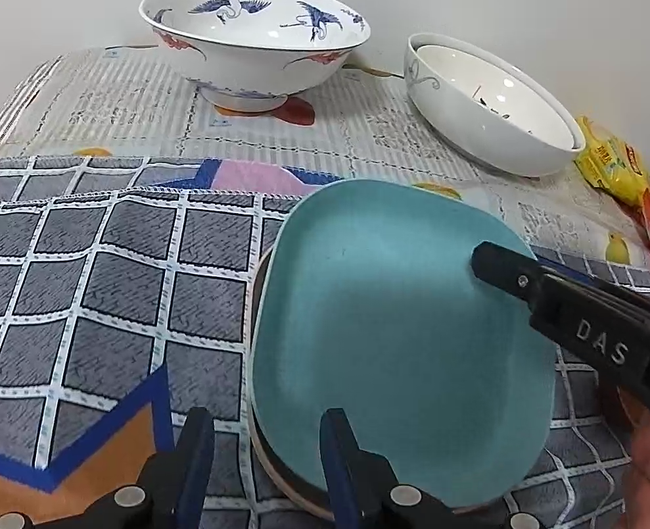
I'm checking: pixel (x=476, y=435) further than 80 mm from the camera? (yes/no)
Answer: Yes.
is the blue-crane bowl at pixel (x=253, y=37) behind the teal plate at pixel (x=397, y=335) depth-wise
(yes/no)
Answer: Yes.
What depth does the camera see the grey checked cloth at pixel (x=43, y=321) at?
Answer: 152 mm.
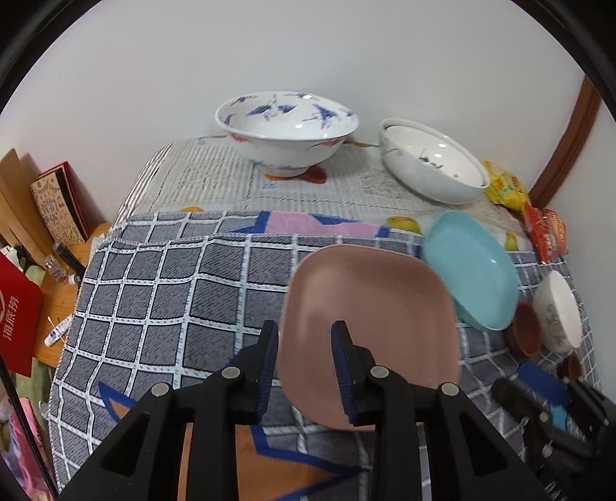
I'm checking: the pink plate at pixel (x=369, y=315) further than 370 mm from the camera? (yes/no)
Answer: No.
is the blue-bird bowl at pixel (x=286, y=130) behind the checked cloth at pixel (x=161, y=293) depth-wise
(yes/no)
Answer: Yes.
What depth does the camera see pixel (x=253, y=79) at?
Answer: 280 mm.
